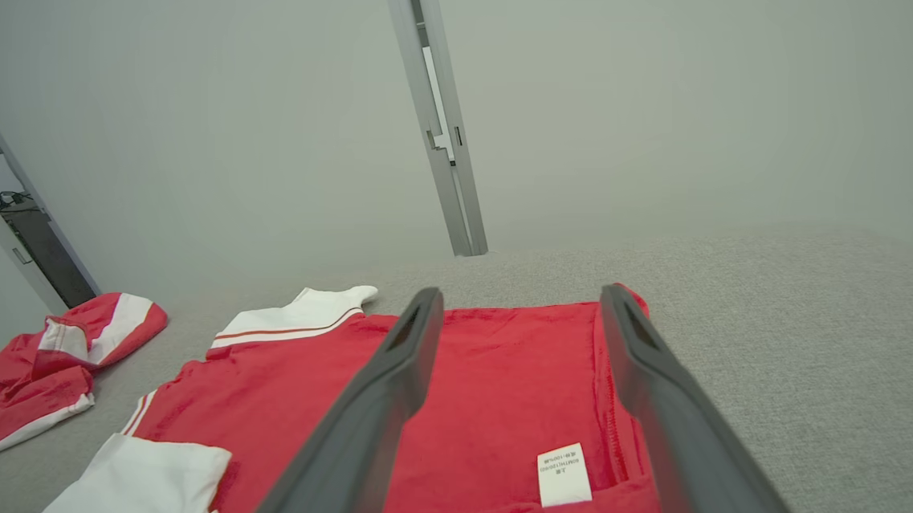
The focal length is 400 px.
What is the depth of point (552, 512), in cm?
20.1
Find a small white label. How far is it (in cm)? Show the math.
Pixel: (559, 463)
Endpoints: (558, 449), (567, 503)
Size in the image = √((567 - 558)² + (503 - 449)²) = 55 px
Real size ≈ 2.8 cm
Depth = focal length × real size / size in the image = 400 × 2.8 / 55 = 20.4 cm
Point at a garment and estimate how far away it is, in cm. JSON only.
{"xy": [102, 341], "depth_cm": 43.4}
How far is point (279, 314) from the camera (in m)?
0.43
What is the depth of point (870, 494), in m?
0.19
